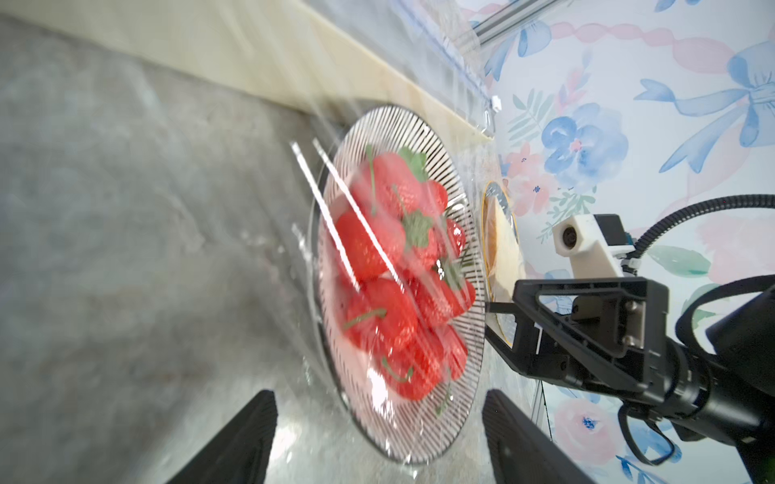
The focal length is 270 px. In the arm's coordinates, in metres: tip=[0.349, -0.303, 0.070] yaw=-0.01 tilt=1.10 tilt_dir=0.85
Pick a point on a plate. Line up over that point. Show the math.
Plate: pixel (407, 429)
Where the gripper would land: (287, 380)
Gap right in the image ~ 0.054 m
Gap up in the image ~ -0.025 m
Image right, in the arm's axes = (cos(yaw), sin(yaw)) = (cos(-0.01), sin(-0.01)) = (1.000, -0.010)
Image up, in the arm's axes = (-sin(yaw), cos(yaw)) = (0.010, 1.000)
Move = gap right * image right + gap up * image up = 0.054 * (1.000, -0.010) + (-0.025) * (0.010, 1.000) = (0.054, -0.026) m
Goal = tip + move = (0.349, -0.303) + (0.054, -0.026) = (0.403, -0.329) m
Distance to move = sqrt(0.054**2 + (-0.026)**2) = 0.060 m
Already lined up (within 0.02 m)? 0.060 >= 0.02, so no
